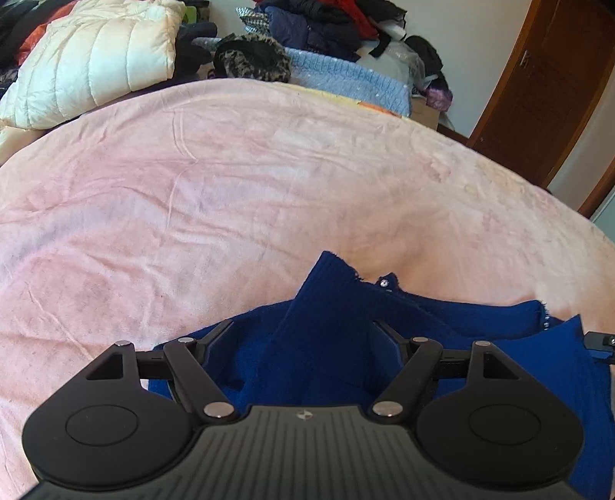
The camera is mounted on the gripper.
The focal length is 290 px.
Out of the pink blanket near (230, 173) and the blue knitted sweater near (330, 307), the one further from the camera is the pink blanket.
The distance separating the small shiny stud near (382, 284) and the spot at (300, 139) is roughly 20 centimetres.
The range from the camera to the small shiny stud near (382, 284) is 19 centimetres.
A straight line from the white padded jacket near (96, 57) to the pink blanket near (230, 173) would be 31 centimetres long.
The photo places the spot at (358, 110) at a depth of 42 centimetres.
In terms of distance to the camera, between the spot at (298, 462) and the white padded jacket near (96, 57) the larger belongs to the white padded jacket near (96, 57).
The distance between the camera and the spot at (350, 105) comes out to 42 centimetres.
